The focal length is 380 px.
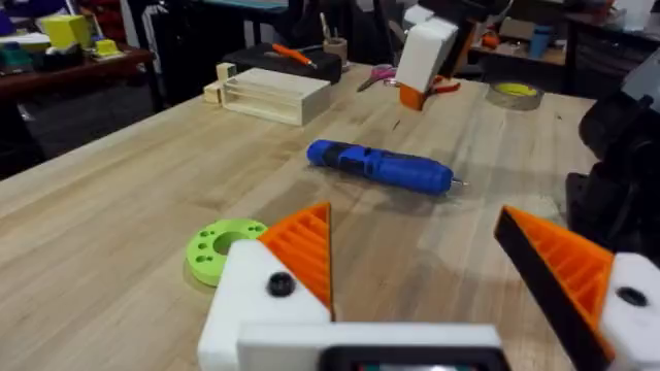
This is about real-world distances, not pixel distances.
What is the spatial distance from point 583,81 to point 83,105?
3389 mm

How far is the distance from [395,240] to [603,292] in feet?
0.942

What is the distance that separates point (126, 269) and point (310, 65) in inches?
21.41

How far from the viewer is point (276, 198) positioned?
49.2 cm

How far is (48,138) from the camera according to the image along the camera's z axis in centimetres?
255.6

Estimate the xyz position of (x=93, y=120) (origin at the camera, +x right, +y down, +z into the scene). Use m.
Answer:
(-1.757, -0.522, 2.822)

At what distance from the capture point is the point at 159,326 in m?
0.328

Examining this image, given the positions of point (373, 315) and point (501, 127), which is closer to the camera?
point (373, 315)

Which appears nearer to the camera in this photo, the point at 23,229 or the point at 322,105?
the point at 23,229

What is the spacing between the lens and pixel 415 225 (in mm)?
449

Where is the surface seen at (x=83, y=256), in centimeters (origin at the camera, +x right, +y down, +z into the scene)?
(-25.9, 7.1, 39.9)

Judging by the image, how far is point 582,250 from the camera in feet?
0.518

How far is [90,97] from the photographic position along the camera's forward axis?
321.5cm

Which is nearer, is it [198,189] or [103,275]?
[103,275]

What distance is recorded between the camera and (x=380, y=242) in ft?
1.390

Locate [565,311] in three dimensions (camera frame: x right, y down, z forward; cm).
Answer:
(9.4, 4.8, 14.8)

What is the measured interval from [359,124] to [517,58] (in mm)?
1555

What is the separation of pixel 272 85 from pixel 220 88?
0.119m

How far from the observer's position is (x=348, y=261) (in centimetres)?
39.8

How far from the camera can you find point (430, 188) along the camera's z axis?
0.481 meters

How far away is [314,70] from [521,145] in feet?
1.365

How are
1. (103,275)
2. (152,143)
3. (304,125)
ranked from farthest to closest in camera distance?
1. (304,125)
2. (152,143)
3. (103,275)

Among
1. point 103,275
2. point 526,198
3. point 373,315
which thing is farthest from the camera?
point 526,198
